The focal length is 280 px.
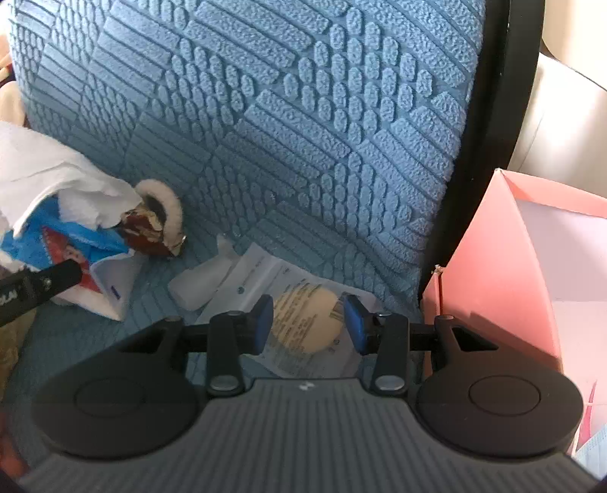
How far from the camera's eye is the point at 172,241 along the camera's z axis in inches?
8.18

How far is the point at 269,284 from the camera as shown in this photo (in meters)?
0.206

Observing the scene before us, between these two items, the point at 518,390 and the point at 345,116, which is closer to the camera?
the point at 518,390

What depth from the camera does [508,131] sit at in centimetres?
11.2

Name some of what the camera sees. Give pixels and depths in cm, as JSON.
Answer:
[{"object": "small white bottle", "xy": [201, 283], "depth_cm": 20.0}, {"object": "pink paper bag", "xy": [512, 284], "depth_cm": 8.7}, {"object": "brown fur-trimmed doll", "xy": [159, 224], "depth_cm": 19.4}]

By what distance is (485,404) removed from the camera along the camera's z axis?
0.138 ft

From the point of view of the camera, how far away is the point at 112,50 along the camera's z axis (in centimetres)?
11.8

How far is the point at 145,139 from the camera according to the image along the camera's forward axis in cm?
17.0

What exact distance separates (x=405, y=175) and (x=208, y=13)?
140 millimetres

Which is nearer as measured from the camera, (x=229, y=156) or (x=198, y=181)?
(x=229, y=156)

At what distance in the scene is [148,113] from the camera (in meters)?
0.154

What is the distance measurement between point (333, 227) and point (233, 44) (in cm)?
13.5

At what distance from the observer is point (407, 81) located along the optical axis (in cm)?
11.2

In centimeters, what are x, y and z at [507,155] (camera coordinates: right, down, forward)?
(10.9, -4.3, 12.1)

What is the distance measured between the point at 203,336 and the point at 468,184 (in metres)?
0.151

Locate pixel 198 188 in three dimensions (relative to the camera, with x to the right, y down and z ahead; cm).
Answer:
(-8.3, -3.4, 19.9)

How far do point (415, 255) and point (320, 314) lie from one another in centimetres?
7.9

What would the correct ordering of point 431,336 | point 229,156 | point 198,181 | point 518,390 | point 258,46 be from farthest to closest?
point 198,181
point 229,156
point 258,46
point 431,336
point 518,390
